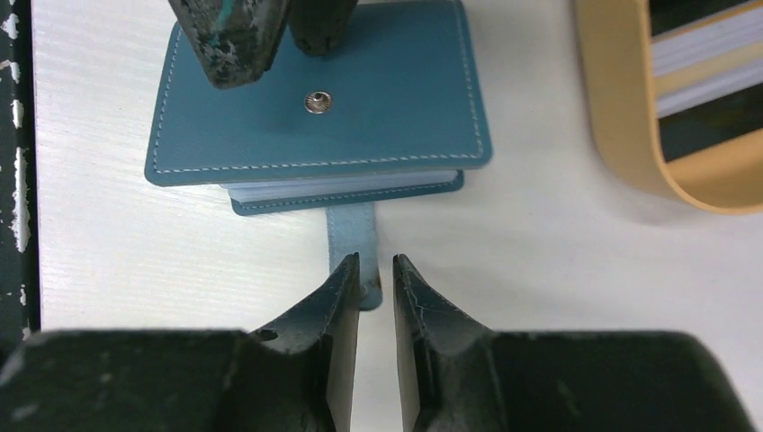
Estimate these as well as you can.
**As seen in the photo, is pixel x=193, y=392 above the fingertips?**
No.

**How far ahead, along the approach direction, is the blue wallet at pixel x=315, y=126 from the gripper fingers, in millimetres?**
Roughly 14 mm.

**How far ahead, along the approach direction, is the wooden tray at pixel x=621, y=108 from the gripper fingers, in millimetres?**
Roughly 42 mm.

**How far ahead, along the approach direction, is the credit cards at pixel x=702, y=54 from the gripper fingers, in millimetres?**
Roughly 61 mm.

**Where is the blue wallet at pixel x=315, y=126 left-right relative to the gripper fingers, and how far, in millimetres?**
18 mm to the left.

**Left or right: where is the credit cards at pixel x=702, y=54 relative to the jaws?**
Right.

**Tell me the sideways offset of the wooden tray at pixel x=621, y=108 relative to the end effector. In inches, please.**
3.6 in to the right.

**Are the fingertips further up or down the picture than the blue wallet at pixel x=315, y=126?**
Down.

